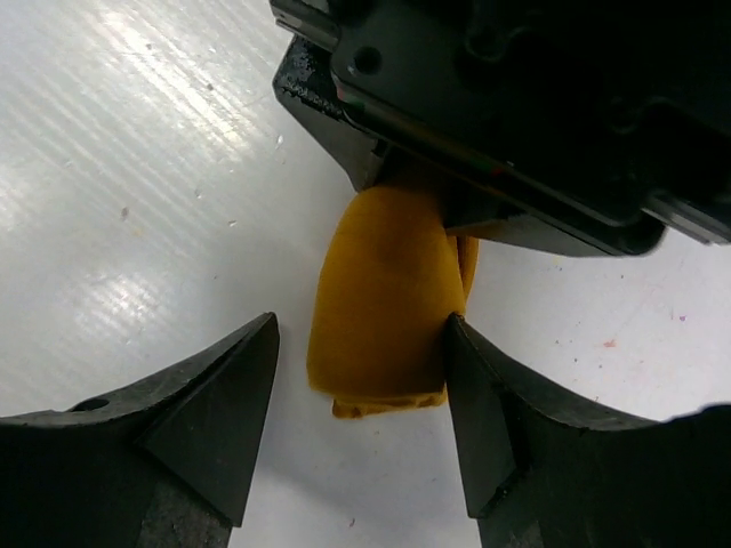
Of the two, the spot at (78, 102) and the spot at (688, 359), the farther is the spot at (688, 359).
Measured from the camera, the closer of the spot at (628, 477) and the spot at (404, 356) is the spot at (628, 477).
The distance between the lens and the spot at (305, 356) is 16 cm.
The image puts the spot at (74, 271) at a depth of 14 cm.
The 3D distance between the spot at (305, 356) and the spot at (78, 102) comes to 11 cm.
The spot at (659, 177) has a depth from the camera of 6 cm.
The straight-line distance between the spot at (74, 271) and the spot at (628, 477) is 16 cm.
